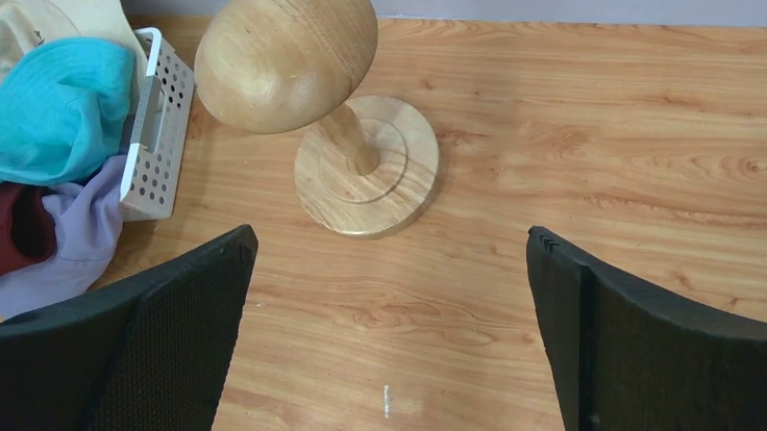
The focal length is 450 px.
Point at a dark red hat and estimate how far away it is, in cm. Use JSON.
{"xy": [13, 227], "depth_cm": 41.8}
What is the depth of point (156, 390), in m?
0.091
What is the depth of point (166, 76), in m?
0.502
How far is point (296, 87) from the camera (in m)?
0.256
